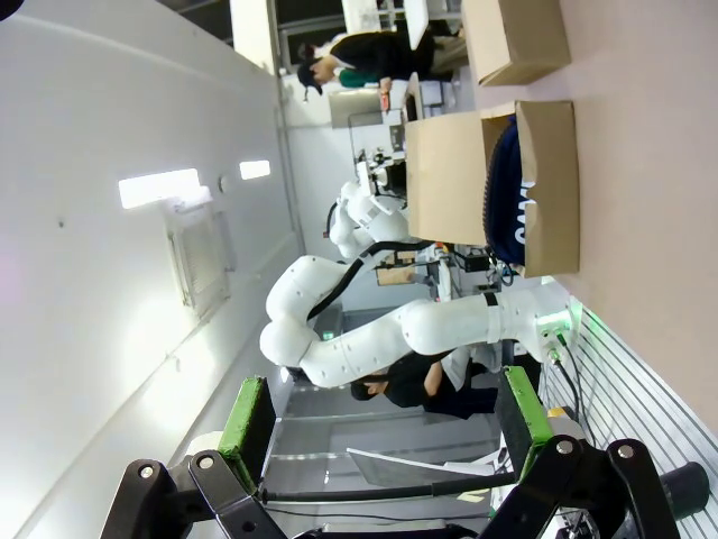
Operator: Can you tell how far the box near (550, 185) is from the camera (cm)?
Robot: 48.9 centimetres
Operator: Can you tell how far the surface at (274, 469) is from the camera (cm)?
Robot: 352.3 centimetres
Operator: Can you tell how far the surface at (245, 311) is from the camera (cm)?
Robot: 387.8 centimetres
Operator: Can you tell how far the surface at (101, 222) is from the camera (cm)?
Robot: 189.4 centimetres
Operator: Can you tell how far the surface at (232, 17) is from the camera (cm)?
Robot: 448.1 centimetres
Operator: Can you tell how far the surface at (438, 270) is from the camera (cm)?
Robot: 283.1 centimetres
